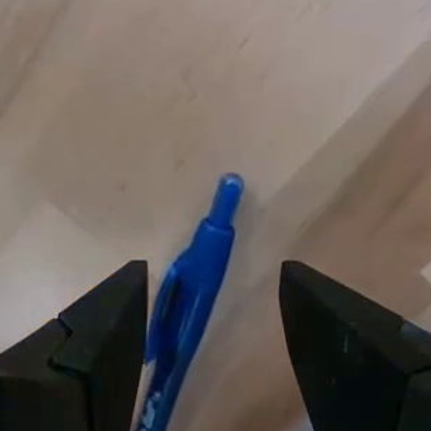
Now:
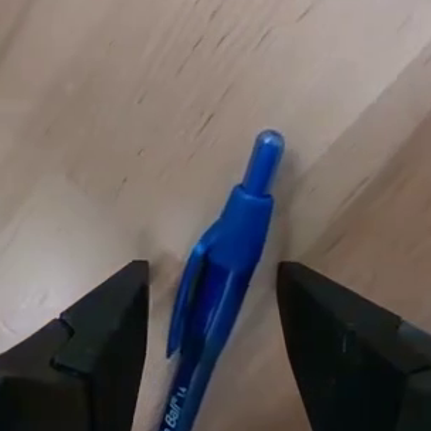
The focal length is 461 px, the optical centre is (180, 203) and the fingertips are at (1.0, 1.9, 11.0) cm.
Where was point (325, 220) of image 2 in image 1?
[280, 248]
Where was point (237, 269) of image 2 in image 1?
[205, 289]
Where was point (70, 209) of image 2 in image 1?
[60, 233]
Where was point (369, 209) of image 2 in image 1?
[319, 238]
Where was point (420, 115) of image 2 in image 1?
[357, 161]
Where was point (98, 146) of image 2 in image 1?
[86, 180]
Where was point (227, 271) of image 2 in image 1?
[196, 291]
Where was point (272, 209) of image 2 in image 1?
[234, 238]
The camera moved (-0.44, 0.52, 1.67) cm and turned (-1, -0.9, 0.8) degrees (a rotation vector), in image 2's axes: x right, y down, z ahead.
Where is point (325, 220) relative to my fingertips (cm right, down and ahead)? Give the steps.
Match in image 1: (280, 248)
Lens distortion: small
Corrected for the turn = (280, 248) rotated by (1, 0.9, -0.8) degrees = (288, 239)
Parallax in x = 288 - 325 = -37 px
Pixels from centre = 288 - 180 = 108 px
Depth = (focal length * move right - pixels from centre * move ahead) / parallax = (461 * (-0.44) - 108 * 1.67) / (-37) = (-202.84 - 180.36) / (-37) = -383.2 / (-37) = 10.4 cm
Right of the camera = (x - centre x) * depth / focal length = (325 - 180) * 10.4 / 461 = 3.3 cm
Down from the camera = (y - centre y) * depth / focal length = (220 - 203) * 10.4 / 461 = 0.4 cm
From the fingertips = (right, down, depth) - fingertips = (3.3, 0.4, 10.4) - (1.0, 1.9, 11.0) = (2.3, -1.5, -0.6) cm
Is that point where the fingertips would close? maybe
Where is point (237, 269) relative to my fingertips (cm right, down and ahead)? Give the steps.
Match in image 1: (205, 289)
Lens distortion: small
Corrected for the turn = (205, 289) rotated by (1, 0.9, -0.8) degrees = (213, 280)
Parallax in x = 213 - 237 = -24 px
Pixels from centre = 213 - 180 = 33 px
Depth = (focal length * move right - pixels from centre * move ahead) / parallax = (461 * (-0.44) - 33 * 1.67) / (-24) = (-202.84 - 55.11) / (-24) = -257.95 / (-24) = 10.7 cm
Right of the camera = (x - centre x) * depth / focal length = (237 - 180) * 10.7 / 461 = 1.3 cm
Down from the camera = (y - centre y) * depth / focal length = (269 - 203) * 10.7 / 461 = 1.5 cm
From the fingertips = (right, down, depth) - fingertips = (1.3, 1.5, 10.7) - (1.0, 1.9, 11.0) = (0.3, -0.4, -0.3) cm
Is that point where the fingertips would close? yes
